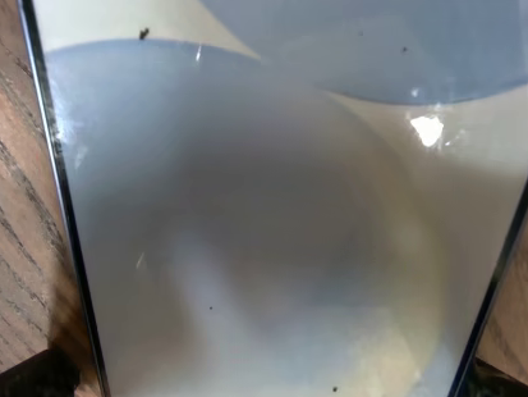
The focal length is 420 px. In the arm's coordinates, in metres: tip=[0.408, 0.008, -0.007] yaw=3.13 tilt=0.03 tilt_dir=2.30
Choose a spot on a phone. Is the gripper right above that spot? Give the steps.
Phone: at (302, 140)
Spot straight below the gripper: (257, 373)
Offset right in the image ≈ 0.007 m
Offset up in the image ≈ 0.055 m
Image right, in the arm's axes = (cos(yaw), sin(yaw)) = (cos(3.13), sin(3.13)) = (-1.000, 0.012)
Image up, in the arm's axes = (-sin(yaw), cos(yaw)) = (-0.012, -1.000)
Move = offset right * image right + offset up * image up = 0.007 * (-1.000, 0.012) + 0.055 * (-0.012, -1.000) = (-0.008, -0.055) m
New position = tip + move = (0.408, 0.008) + (-0.008, -0.055) = (0.400, -0.047) m
Distance to move = sqrt((-0.008)^2 + (-0.055)^2) = 0.056 m
Lined up (within 0.02 m)? 0.056 >= 0.02, so no
